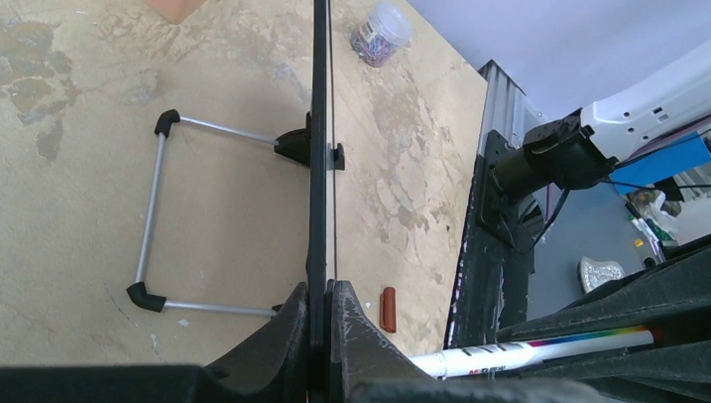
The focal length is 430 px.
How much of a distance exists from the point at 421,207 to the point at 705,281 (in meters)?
0.354

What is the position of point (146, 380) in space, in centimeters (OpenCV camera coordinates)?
(-1.6, 1.4, 3.2)

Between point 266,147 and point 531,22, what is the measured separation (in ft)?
1.848

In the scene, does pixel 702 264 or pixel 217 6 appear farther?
pixel 217 6

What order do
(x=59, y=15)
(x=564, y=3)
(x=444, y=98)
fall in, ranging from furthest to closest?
1. (x=564, y=3)
2. (x=444, y=98)
3. (x=59, y=15)

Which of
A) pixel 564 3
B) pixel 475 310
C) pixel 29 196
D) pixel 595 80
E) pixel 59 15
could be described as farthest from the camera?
pixel 595 80

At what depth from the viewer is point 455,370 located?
6.07 inches

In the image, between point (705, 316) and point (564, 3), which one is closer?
point (705, 316)

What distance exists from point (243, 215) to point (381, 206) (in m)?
0.159

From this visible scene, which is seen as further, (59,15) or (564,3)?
(564,3)

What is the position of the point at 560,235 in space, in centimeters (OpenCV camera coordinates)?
(32.4, 5.4, 67.3)

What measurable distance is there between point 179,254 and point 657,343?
0.282 metres

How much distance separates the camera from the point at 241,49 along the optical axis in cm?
43.2

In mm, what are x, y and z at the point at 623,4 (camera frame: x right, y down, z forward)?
(417, -306, 676)

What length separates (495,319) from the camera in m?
0.478

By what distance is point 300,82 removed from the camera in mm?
463

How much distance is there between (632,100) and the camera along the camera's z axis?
1.479 ft

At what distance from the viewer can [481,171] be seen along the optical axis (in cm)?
60.3

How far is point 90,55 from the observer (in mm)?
331

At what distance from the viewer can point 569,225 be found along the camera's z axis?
710mm

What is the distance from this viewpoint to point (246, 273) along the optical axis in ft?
1.081

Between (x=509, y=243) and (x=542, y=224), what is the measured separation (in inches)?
3.94

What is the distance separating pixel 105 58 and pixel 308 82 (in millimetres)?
199
